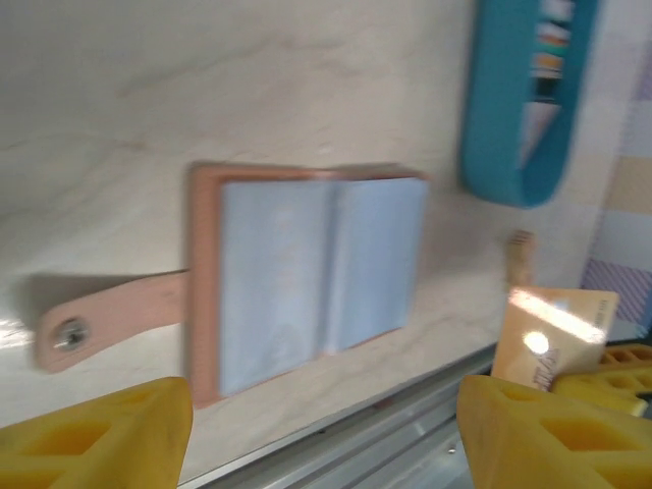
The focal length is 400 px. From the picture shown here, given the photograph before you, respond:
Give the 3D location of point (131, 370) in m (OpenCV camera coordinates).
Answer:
(-0.074, 0.049, 0.156)

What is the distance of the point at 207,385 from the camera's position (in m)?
0.179

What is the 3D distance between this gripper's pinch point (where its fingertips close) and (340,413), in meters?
0.185

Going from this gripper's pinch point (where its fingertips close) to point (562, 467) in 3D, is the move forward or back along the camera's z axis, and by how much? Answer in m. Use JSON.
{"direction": "back", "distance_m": 0.037}

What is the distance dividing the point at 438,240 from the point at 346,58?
0.151 m

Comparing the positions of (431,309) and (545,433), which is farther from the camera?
(431,309)

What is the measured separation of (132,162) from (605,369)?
9.80 inches

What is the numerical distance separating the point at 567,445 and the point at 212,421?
0.161m

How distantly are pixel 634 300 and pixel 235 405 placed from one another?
0.712 m

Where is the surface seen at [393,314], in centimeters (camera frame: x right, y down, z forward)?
(4.7, 4.3, 25.5)

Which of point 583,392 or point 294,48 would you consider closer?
point 294,48

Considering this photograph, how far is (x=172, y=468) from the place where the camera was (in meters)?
0.083

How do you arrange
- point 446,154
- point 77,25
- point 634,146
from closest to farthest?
point 77,25 → point 446,154 → point 634,146

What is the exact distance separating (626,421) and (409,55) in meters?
0.205

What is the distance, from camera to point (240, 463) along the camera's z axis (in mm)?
210

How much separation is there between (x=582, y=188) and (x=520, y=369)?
0.400 meters

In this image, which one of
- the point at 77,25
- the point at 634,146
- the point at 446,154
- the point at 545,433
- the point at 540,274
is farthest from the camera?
the point at 634,146

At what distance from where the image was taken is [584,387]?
20.3 centimetres

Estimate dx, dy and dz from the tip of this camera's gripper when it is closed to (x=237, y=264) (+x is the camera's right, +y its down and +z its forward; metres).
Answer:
(-0.036, -0.027, 0.080)

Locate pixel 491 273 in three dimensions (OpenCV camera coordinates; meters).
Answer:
(0.160, 0.026, 0.373)

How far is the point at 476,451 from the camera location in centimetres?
8.4

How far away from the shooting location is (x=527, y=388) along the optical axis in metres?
0.081

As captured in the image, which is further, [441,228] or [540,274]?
[540,274]

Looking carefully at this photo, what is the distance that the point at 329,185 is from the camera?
19.6cm

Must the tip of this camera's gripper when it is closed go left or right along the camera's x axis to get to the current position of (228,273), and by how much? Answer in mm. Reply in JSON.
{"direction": "left", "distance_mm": 40}

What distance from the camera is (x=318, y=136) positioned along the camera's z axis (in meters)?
0.191

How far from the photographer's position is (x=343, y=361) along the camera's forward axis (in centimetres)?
24.9
